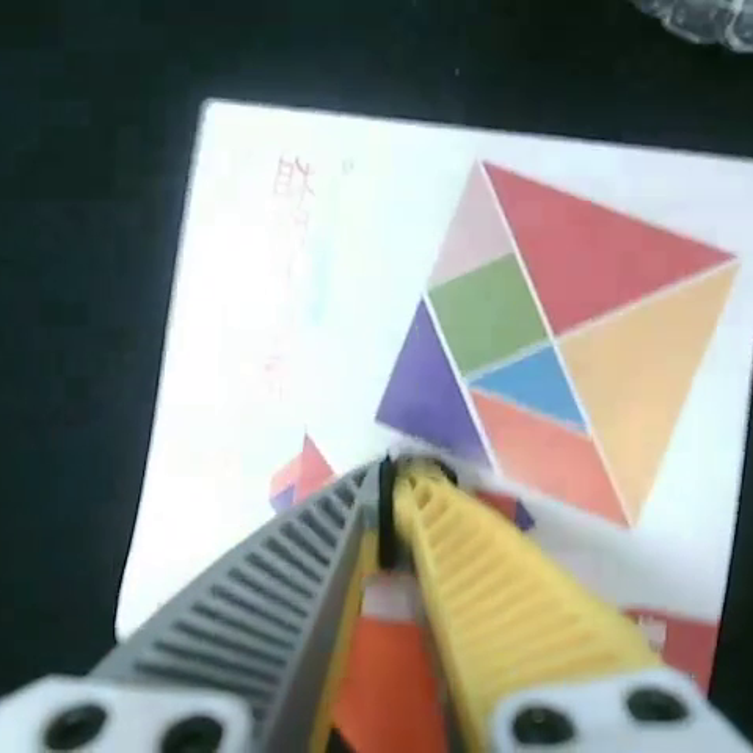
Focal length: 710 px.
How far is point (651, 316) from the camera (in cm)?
14.1
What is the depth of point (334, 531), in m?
0.11
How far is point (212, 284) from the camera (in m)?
0.15
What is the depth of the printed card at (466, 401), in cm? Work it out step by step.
Physical size: about 12.1 cm
Edge pixels: (163, 368), (745, 432)
Apparent size = sqrt((745 - 163)^2 + (432 - 368)^2) = 586 px
Depth = focal length * physical size / apparent size = 710 * 12.1 / 586 = 14.7 cm
